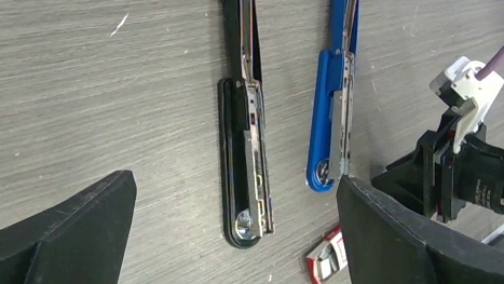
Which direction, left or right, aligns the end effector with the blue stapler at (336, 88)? right
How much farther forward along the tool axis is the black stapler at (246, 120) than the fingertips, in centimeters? 16.3 cm
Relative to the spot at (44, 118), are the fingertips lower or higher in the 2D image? lower
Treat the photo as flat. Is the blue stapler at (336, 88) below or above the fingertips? above
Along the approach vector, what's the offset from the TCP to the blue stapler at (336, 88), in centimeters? 23.7 cm
